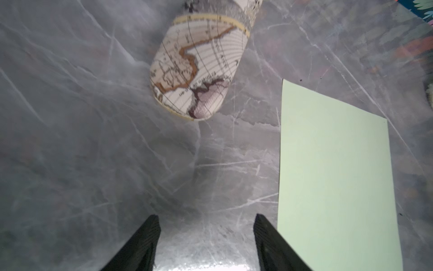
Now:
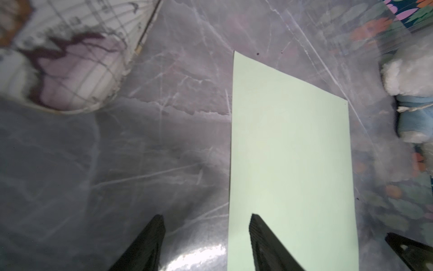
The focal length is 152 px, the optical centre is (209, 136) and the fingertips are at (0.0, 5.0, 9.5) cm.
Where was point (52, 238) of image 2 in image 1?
[176, 194]
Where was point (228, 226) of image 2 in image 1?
[278, 211]
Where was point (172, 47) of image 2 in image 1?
[241, 78]
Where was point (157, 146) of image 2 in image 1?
[231, 145]
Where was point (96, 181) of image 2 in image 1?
[198, 163]
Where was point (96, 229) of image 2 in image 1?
[197, 193]
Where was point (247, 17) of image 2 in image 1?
[292, 53]
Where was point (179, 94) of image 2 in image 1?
[245, 110]
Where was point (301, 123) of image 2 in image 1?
[339, 136]
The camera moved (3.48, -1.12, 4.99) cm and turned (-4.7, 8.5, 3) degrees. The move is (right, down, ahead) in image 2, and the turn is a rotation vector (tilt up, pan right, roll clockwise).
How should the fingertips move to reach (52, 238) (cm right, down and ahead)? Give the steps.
Match in image 1: (176, 194)
Lens distortion: small
Corrected for the turn = (176, 194) rotated by (4.7, -8.5, -3) degrees = (156, 184)
Parallax in x = 156 - 52 = 104 px
Pixels from centre = 156 - 209 = -53 px
Depth = (focal length · move right - pixels from centre · move ahead) / parallax = (152 · 3.48 - (-53) · 4.99) / 104 = (528.96 - (-264.47)) / 104 = 793.43 / 104 = 7.6 cm
Right of the camera ≈ -8.0 cm
Down from the camera ≈ 4.9 cm
From the fingertips = (right, down, depth) - fingertips = (-8.0, 4.9, 7.6) - (0.0, 5.0, 9.5) = (-8.0, -0.1, -1.9) cm
Would closing now pinch that exact spot? no
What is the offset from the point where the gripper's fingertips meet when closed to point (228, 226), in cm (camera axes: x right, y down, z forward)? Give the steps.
Match in image 1: (278, 211)
Lens distortion: small
Corrected for the turn = (278, 211) rotated by (4.7, -8.5, -3) degrees = (254, 190)
Parallax in y = 190 - 226 = -36 px
Pixels from centre = 190 - 136 = 54 px
Depth = (focal length · move down - pixels from centre · move ahead) / parallax = (152 · (-1.12) - 54 · 4.99) / (-36) = (-170.24 - 269.46) / (-36) = -439.7 / (-36) = 12.2 cm
Right of the camera ≈ 1.5 cm
Down from the camera ≈ 6.8 cm
From the fingertips = (right, down, depth) - fingertips = (1.5, 6.8, 12.2) - (0.0, 5.0, 9.5) = (1.5, 1.8, 2.7) cm
Would closing now pinch that exact spot? no
